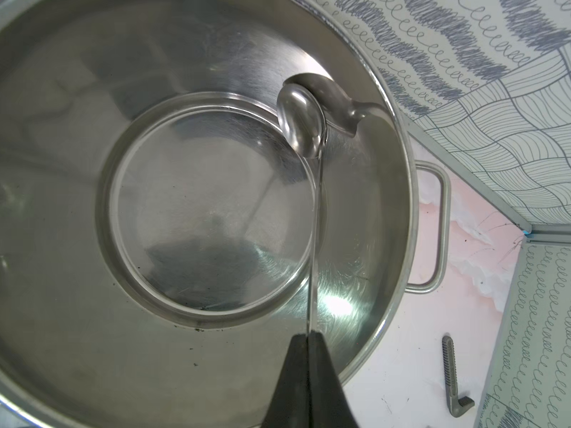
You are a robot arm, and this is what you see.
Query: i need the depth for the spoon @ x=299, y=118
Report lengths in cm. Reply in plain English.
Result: Measured from the camera, the spoon @ x=299, y=118 is 22.8 centimetres away.
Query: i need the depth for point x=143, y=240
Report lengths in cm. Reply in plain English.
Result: Measured from the camera, point x=143, y=240 is 27.7 centimetres away.
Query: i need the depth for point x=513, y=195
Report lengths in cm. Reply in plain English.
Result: Measured from the camera, point x=513, y=195 is 44.7 centimetres away.
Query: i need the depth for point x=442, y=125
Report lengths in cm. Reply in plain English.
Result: Measured from the camera, point x=442, y=125 is 38.4 centimetres away.
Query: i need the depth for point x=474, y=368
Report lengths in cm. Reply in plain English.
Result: Measured from the camera, point x=474, y=368 is 41.1 centimetres away.
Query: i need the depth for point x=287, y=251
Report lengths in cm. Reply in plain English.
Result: Measured from the camera, point x=287, y=251 is 32.1 centimetres away.
